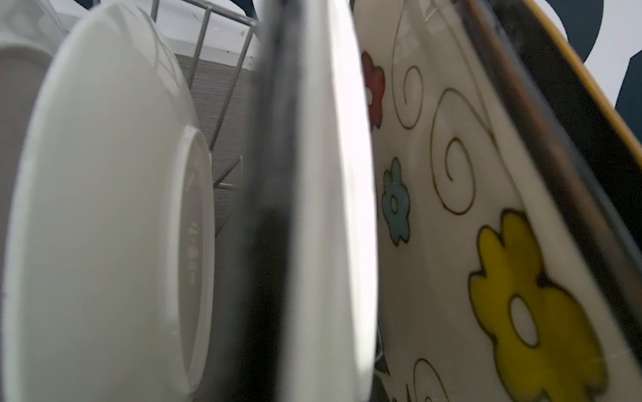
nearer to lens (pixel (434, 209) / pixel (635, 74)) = pixel (434, 209)
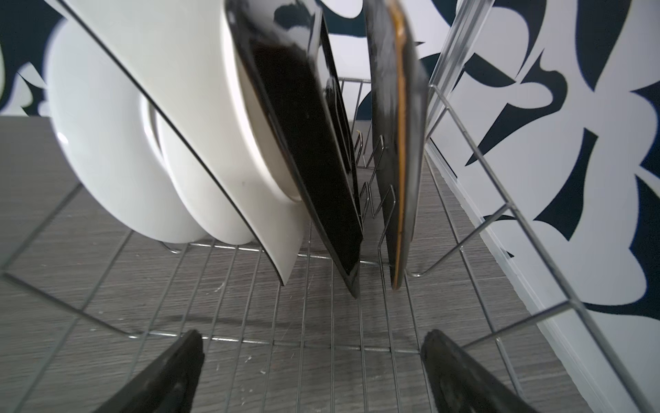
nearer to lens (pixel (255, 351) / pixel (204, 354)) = pixel (204, 354)
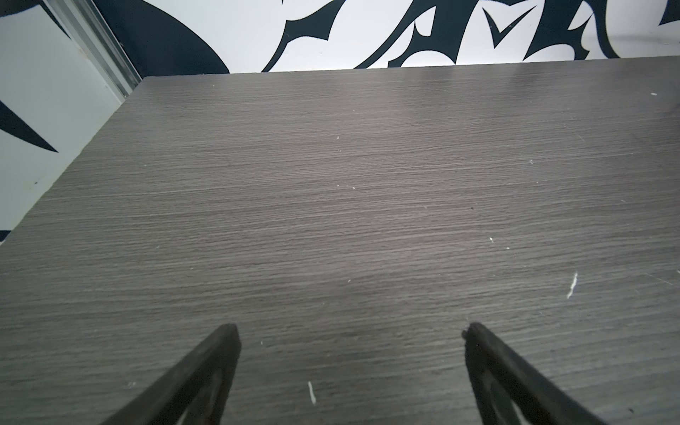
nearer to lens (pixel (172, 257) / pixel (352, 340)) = pixel (352, 340)
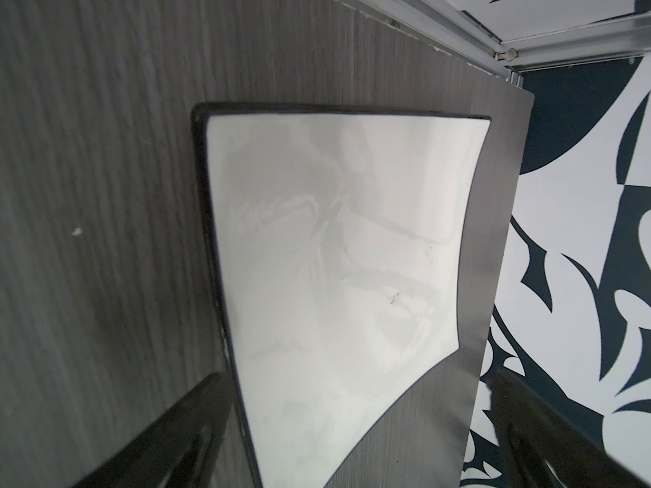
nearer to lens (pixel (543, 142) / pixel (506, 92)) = pixel (506, 92)
